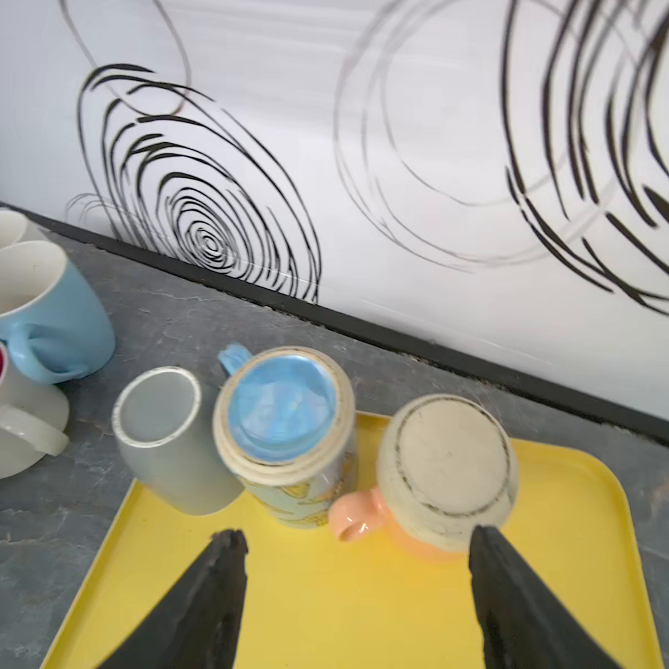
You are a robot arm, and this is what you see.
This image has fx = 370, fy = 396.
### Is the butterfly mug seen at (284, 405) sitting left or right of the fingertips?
left

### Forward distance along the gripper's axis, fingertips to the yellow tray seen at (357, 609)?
8.8 centimetres

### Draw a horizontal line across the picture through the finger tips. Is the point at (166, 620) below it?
yes

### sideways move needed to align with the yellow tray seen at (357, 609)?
right 0.2 centimetres

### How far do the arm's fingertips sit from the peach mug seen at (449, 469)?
13.6 centimetres

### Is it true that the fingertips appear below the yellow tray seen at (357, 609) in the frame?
no

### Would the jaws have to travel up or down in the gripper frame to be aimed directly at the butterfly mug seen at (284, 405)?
down

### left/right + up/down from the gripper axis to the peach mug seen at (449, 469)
right 5.5 centimetres and down 7.7 centimetres

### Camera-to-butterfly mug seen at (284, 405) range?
21.9 centimetres

